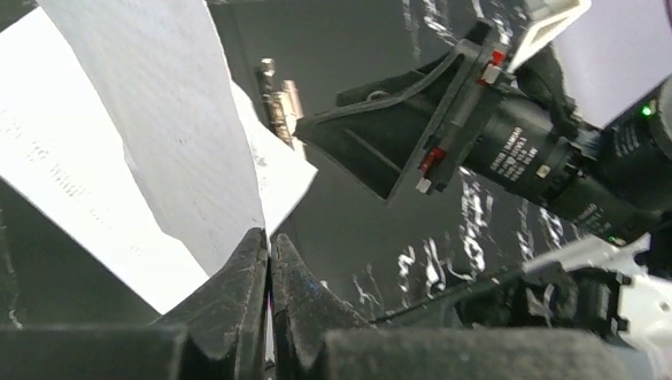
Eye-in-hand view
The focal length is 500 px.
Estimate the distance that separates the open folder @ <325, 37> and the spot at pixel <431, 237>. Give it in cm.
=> 26.6 centimeters
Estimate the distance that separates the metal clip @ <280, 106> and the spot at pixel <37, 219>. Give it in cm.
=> 25.6 centimeters
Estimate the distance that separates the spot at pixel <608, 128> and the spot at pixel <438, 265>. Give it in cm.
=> 35.7 centimeters
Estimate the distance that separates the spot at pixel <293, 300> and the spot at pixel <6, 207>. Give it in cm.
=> 38.2 centimeters
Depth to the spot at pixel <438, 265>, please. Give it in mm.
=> 613 millimeters
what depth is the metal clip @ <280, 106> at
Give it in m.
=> 0.515 meters
